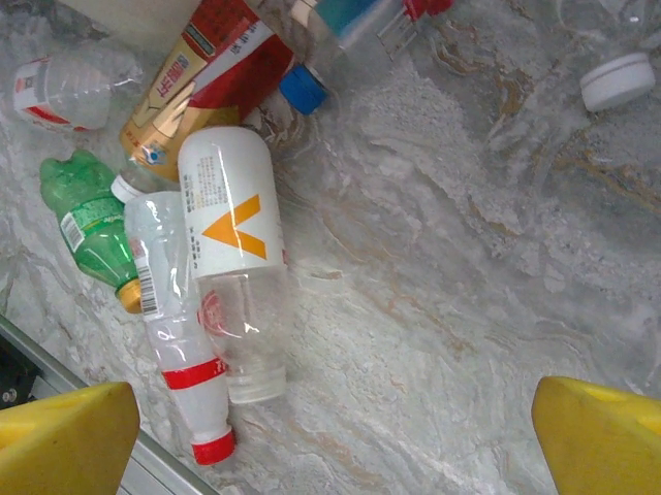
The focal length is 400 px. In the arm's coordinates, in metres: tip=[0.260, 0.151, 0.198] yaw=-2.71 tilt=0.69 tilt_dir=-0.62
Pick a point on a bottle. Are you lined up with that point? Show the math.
Bottle: pixel (193, 373)
Going straight down, the gripper lands at: (445, 338)
Offset right in the picture ~ -0.172 m
Offset up in the picture ~ -0.024 m
Picture right, in the arm's axes = (cos(yaw), sin(yaw)) = (cos(-2.71), sin(-2.71)) = (-0.908, -0.418)
Picture up, in the arm's axes = (-sin(yaw), cos(yaw)) = (0.418, -0.908)
Move = offset right * picture right + offset up * picture up = -0.172 * (-0.908, -0.418) + (-0.024) * (0.418, -0.908) = (0.146, 0.094) m
New position = tip + move = (0.260, 0.151) + (0.146, 0.094) = (0.406, 0.245) m
Distance to move = sqrt(0.146**2 + 0.094**2) = 0.174 m
Lined up (within 0.02 m)? 0.174 >= 0.02, so no
